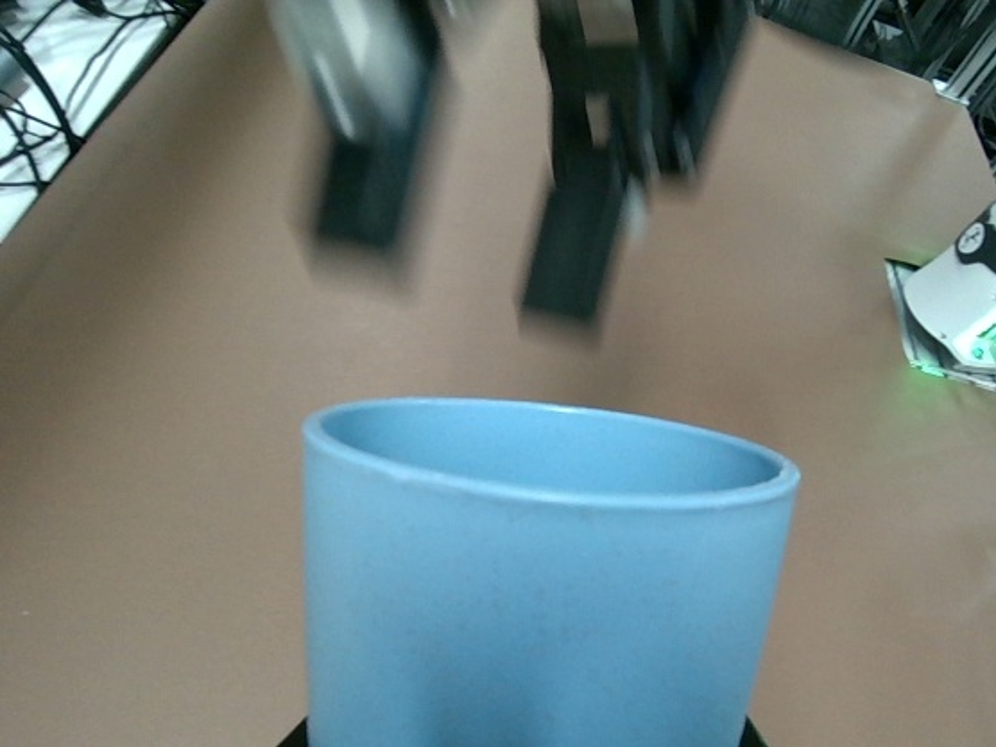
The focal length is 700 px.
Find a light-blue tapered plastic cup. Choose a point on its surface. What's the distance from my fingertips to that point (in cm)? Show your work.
Where the fingertips would meet: at (535, 700), depth ≈ 16.4 cm
Light-blue tapered plastic cup: at (543, 581), depth ≈ 8.2 cm
Forward = object depth − fingertip depth = 8.2 − 16.4 = -8.2 cm
Right of the fingertips ≈ 0.6 cm
Down from the fingertips ≈ -4.5 cm
Straight-line distance = √(forward² + right² + down²) = √((-8.2)² + 0.6² + (-4.5)²) = 9.4 cm
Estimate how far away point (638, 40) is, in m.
0.239
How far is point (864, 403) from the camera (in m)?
0.772
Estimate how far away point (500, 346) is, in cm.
67.1
